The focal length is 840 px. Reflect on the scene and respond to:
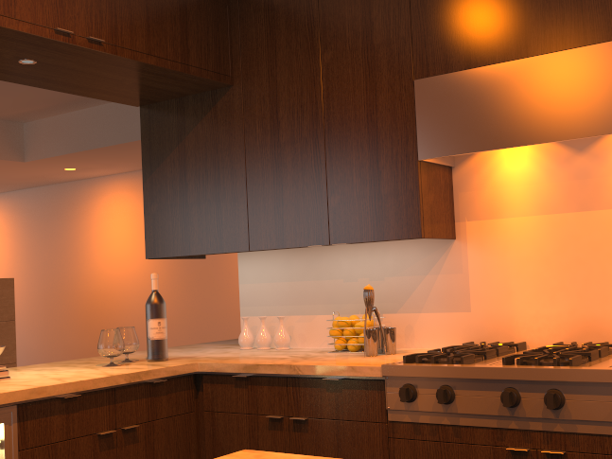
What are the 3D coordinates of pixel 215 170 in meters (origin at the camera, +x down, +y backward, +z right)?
(-0.27, -3.90, -0.42)

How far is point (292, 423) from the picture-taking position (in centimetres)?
319

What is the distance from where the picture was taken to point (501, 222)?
3402 mm

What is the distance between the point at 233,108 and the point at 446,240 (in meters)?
1.15

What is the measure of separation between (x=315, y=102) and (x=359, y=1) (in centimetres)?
45

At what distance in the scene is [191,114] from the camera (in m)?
3.99

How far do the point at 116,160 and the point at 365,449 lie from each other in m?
6.43

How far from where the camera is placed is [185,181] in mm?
4004

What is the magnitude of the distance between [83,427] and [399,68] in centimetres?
182

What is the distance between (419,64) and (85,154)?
18.8 ft

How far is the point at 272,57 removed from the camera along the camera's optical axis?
372cm

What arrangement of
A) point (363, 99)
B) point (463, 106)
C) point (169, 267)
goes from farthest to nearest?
point (169, 267), point (363, 99), point (463, 106)

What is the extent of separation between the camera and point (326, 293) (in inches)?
153

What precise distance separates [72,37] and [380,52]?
1198 millimetres

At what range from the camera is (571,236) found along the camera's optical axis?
10.6 ft

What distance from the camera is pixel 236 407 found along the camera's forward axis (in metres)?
3.35

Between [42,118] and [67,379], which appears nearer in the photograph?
[67,379]

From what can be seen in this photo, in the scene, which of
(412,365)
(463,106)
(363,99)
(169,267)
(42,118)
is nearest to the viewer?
(412,365)

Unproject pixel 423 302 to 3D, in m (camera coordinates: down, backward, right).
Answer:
(0.31, -3.60, 0.50)

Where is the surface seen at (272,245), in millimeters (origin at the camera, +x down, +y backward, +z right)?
(71, -3691, -146)

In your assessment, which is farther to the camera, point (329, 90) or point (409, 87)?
point (329, 90)

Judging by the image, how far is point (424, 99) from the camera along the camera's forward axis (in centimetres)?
328

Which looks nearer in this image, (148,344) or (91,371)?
(91,371)
